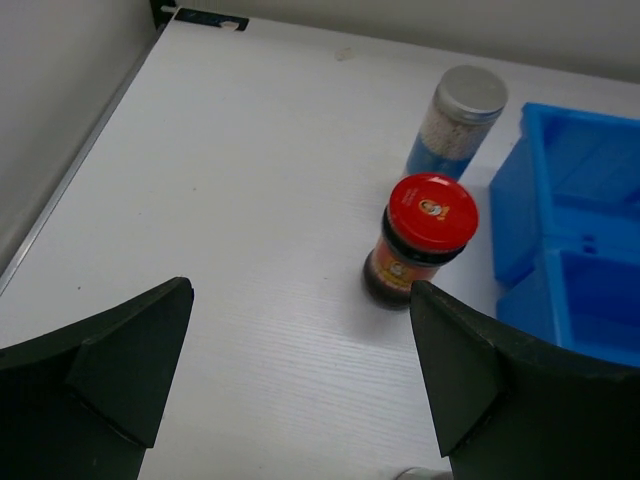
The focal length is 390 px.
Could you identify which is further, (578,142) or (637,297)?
(578,142)

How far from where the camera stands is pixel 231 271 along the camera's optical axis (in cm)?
39.8

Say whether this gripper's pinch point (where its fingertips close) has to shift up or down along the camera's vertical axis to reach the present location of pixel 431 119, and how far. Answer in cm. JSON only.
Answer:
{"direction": "up", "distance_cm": 12.8}

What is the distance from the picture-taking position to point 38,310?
37.0cm

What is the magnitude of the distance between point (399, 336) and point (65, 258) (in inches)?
13.53

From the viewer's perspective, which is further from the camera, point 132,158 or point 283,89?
point 283,89

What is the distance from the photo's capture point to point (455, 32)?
574 mm

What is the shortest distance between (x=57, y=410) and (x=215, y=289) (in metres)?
0.317

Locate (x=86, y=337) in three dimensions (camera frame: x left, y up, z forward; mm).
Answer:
(51, -21, 88)

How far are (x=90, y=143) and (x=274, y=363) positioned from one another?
356 millimetres

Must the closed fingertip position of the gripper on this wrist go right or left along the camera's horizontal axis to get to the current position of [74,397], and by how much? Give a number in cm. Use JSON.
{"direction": "left", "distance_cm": 4.4}

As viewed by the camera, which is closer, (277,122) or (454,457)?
(454,457)

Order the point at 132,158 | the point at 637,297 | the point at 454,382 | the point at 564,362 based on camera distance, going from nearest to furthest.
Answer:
the point at 564,362 → the point at 454,382 → the point at 637,297 → the point at 132,158

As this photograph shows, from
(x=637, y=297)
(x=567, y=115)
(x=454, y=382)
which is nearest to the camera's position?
(x=454, y=382)

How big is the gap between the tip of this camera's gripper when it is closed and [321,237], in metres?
0.274

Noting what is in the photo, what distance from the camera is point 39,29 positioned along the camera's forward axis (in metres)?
0.418

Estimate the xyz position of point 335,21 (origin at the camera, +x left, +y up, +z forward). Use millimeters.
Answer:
(-35, 340, 595)

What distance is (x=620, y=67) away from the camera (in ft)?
1.863

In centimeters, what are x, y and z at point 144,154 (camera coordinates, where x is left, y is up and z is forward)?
(20.0, 10.6, 46.4)

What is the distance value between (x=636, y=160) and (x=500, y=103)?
7.82 inches

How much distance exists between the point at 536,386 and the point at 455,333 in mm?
36

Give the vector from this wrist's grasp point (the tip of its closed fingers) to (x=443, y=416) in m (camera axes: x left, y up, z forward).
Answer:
(-0.042, -0.032, -0.039)

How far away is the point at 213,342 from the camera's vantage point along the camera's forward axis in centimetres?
36.4

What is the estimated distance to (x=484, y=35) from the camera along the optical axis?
1.864 feet

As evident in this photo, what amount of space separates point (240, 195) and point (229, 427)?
0.238 metres

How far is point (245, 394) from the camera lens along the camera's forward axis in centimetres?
34.4

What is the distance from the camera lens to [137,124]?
48.6 cm
